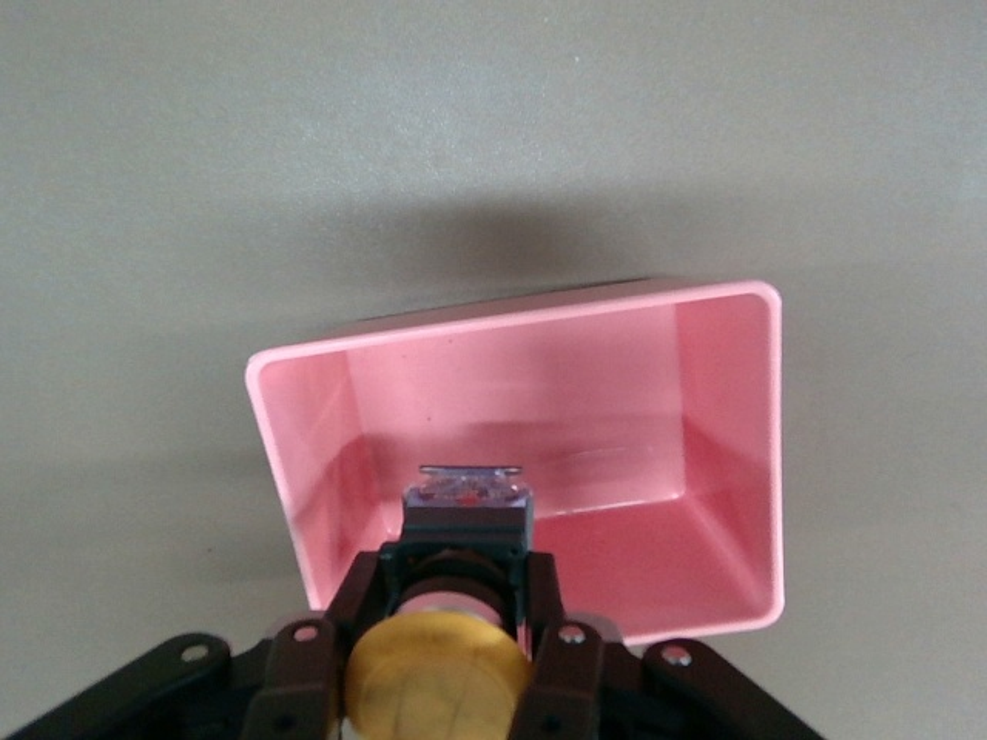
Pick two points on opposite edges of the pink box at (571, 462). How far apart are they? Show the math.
Physical span ≈ 14.6 cm
Endpoints: (271, 466), (778, 460)
Apparent span = √((778 − 271)² + (466 − 460)²) = 507 px
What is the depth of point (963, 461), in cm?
25.2
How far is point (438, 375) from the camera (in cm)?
23.5
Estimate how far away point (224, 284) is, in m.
0.227
